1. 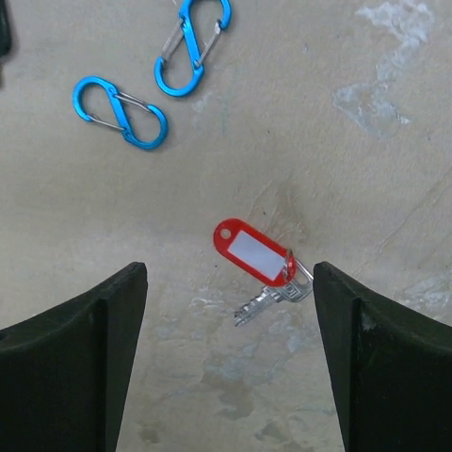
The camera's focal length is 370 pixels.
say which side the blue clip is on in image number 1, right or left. left
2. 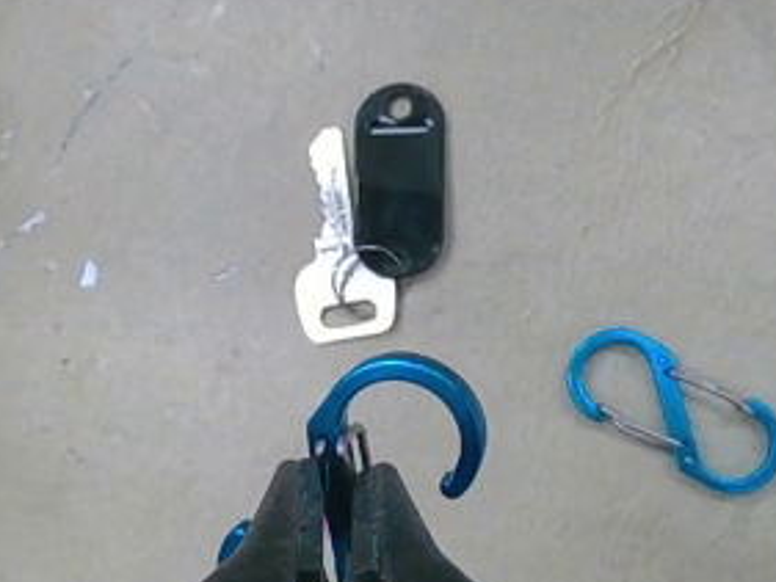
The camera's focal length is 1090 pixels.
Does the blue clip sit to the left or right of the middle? right
